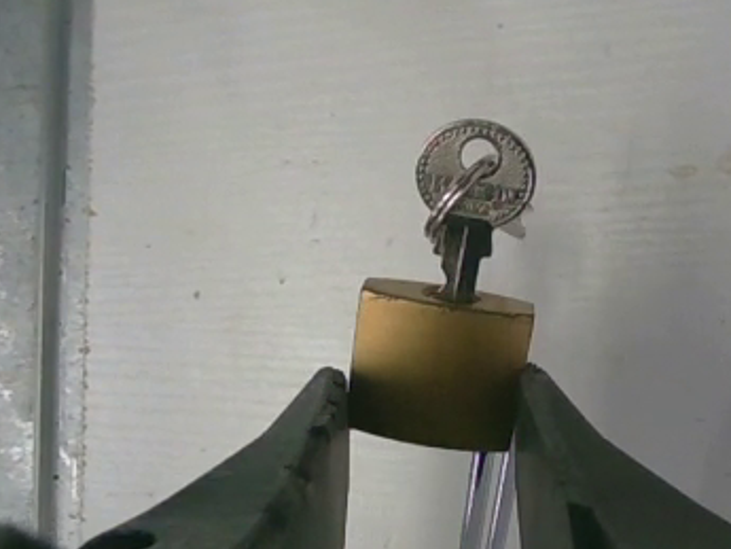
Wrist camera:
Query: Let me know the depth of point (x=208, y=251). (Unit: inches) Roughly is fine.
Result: 11
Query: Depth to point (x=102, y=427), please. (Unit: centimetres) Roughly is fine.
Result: 28
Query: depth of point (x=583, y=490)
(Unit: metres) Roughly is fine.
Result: 0.09
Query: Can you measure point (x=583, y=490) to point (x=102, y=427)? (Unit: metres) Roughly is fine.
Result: 0.22
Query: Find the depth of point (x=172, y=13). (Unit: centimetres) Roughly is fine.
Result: 28
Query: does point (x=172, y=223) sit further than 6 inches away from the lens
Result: Yes.
